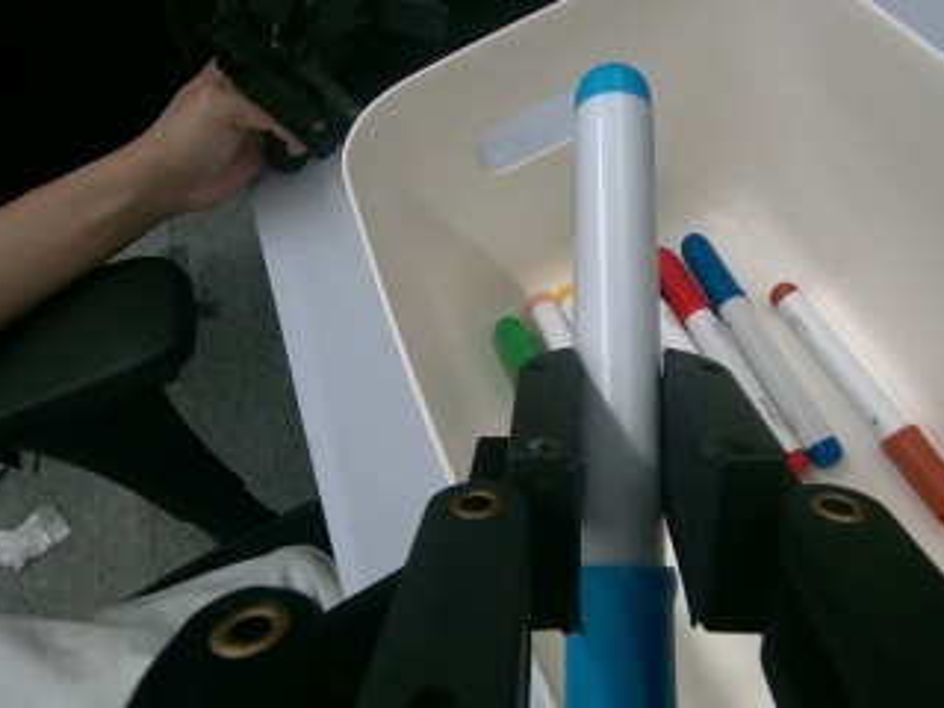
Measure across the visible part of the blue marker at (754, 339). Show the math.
Actual size ~ 13.0 cm
Edge pixels: (690, 238), (834, 464)
Size in pixels = sqrt((834 - 690)**2 + (464 - 238)**2) = 268 px
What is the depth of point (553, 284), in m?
0.346
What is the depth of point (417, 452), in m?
0.331
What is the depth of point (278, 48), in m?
0.343
